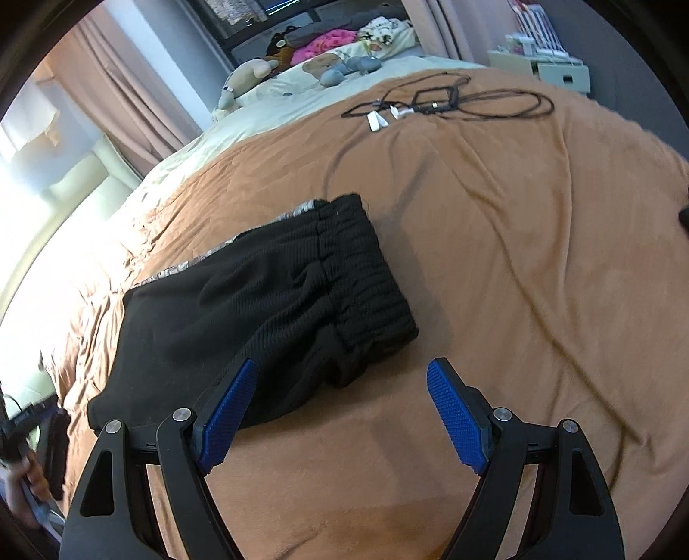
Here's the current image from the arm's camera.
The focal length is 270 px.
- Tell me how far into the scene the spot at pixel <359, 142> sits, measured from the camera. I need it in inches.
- I'd say 13.3 inches.
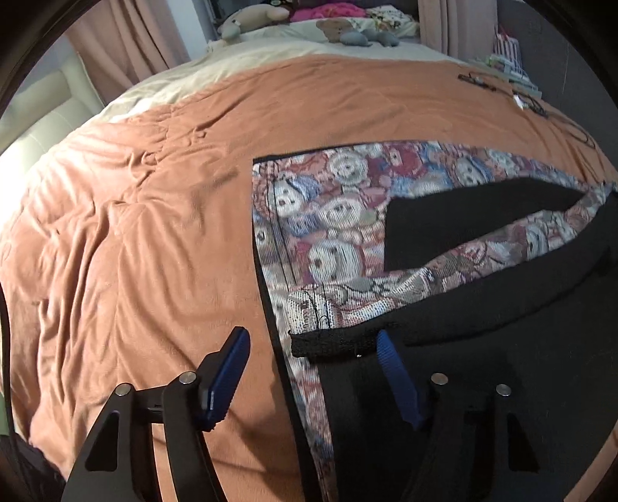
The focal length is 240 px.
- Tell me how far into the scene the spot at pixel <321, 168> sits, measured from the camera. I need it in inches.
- I'd say 7.3 inches.
